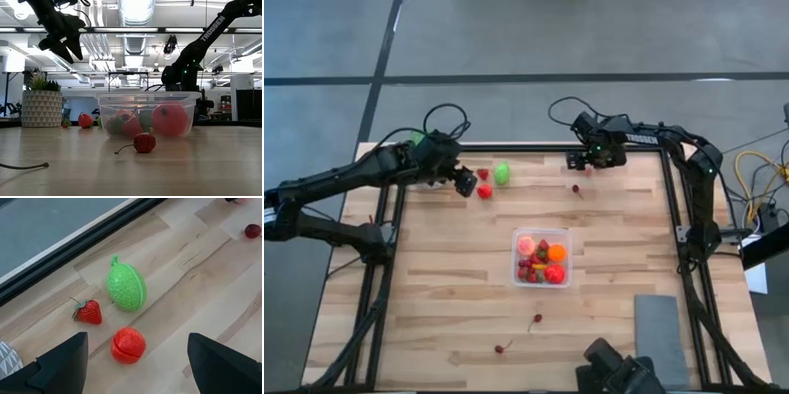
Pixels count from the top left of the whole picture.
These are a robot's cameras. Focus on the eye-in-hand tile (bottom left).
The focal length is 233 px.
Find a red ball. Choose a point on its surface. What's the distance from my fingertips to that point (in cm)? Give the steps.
Where the fingertips would meet: pixel (139, 342), depth ≈ 11.0 cm
Red ball: pixel (128, 345), depth ≈ 27.8 cm
Forward = object depth - fingertip depth = 27.8 - 11.0 = 16.8 cm
Right of the fingertips ≈ 0.3 cm
Down from the fingertips ≈ 3.3 cm
Straight-line distance = √(forward² + right² + down²) = √(16.8² + 0.3² + 3.3²) = 17.1 cm
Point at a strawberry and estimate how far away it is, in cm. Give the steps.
Position in the image: (88, 311)
Edges: (74, 312), (100, 312)
Apparent size = 100 - 74 = 26 px
Physical size ≈ 3.5 cm
Distance = focal length · physical size / apparent size = 233 · 3.5 / 26 = 31.4 cm
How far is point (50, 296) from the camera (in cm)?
33.9
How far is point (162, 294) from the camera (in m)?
0.346
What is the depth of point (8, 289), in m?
0.323
